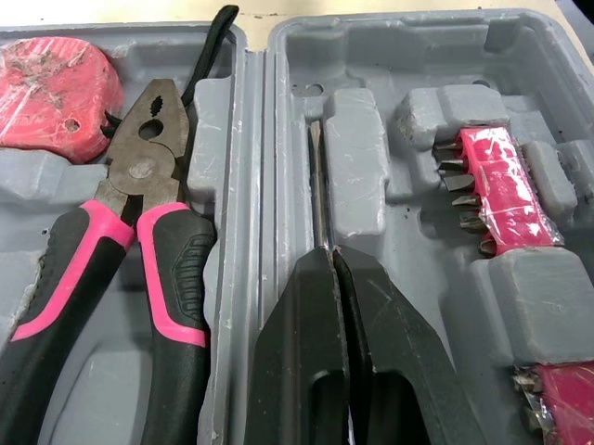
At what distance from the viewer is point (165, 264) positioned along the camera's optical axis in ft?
0.334

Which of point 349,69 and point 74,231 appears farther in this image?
point 349,69

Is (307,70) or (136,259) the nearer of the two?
(136,259)

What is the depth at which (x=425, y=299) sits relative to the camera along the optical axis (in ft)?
0.366

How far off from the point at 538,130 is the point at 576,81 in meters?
0.021

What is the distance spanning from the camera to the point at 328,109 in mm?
136

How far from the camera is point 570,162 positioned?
0.120 metres

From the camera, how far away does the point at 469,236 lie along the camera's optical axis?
0.386 ft

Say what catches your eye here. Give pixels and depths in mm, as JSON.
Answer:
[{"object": "screwdriver", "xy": [316, 185], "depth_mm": 121}, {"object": "tool case", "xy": [390, 65], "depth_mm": 155}]

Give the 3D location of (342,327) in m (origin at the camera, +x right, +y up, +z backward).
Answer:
(0.008, -0.019, -0.066)

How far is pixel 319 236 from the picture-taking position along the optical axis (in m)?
0.112

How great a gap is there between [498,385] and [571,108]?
0.333ft

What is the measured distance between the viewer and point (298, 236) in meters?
0.109

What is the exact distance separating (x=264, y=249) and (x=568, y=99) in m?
0.122

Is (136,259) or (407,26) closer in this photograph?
(136,259)

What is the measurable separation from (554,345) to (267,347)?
0.073 m

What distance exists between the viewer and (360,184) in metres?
0.116

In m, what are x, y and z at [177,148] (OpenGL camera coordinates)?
(-0.042, 0.026, -0.125)
